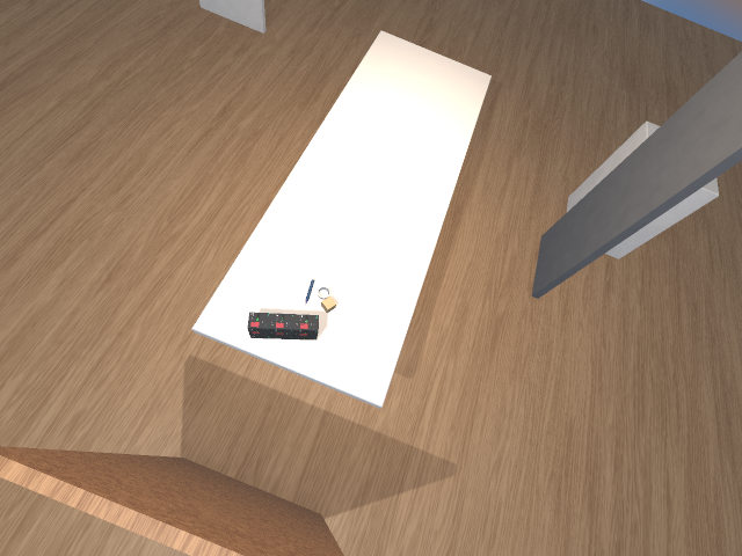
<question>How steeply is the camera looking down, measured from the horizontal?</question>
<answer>62°</answer>
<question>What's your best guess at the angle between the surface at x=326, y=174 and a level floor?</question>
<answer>0°</answer>
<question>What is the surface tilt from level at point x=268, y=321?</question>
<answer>0°</answer>
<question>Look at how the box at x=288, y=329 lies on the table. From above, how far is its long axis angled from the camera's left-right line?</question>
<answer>1°</answer>
